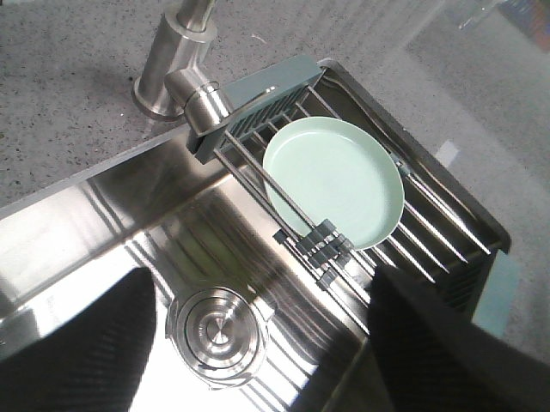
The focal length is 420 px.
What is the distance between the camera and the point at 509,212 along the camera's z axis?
0.596 meters

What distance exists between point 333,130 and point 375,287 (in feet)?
1.566

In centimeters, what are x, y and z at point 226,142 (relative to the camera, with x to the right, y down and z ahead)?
(-4.6, -5.3, 48.3)

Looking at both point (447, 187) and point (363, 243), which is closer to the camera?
point (363, 243)

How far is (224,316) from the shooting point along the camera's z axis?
55.1cm

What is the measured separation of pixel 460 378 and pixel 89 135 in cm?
35.5

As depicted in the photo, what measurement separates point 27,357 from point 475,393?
0.073 metres

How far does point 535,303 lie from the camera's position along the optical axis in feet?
1.683

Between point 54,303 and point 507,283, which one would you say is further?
point 507,283

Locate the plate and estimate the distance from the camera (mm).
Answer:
(335, 184), 550 mm

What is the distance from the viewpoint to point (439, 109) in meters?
0.675

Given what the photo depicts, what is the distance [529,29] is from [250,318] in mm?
1139

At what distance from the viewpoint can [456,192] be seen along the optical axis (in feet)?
1.934

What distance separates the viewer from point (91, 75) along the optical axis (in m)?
0.401

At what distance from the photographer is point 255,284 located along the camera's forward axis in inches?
23.20

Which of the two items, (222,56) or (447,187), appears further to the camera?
(447,187)

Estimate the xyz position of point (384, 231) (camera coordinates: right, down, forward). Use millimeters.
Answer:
(143, 52, 515)

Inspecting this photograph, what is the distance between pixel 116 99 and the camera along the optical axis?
39.8 centimetres
